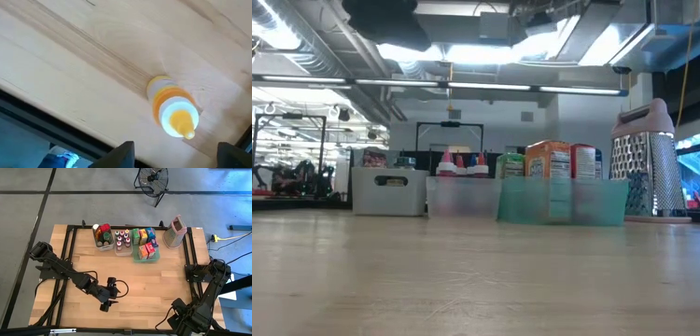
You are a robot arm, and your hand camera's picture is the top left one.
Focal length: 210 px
Please estimate how far the orange-capped bottle at <171, 113> lies ahead of the gripper tips along its pointing axis. In inches, please. Roughly 1.7 in.
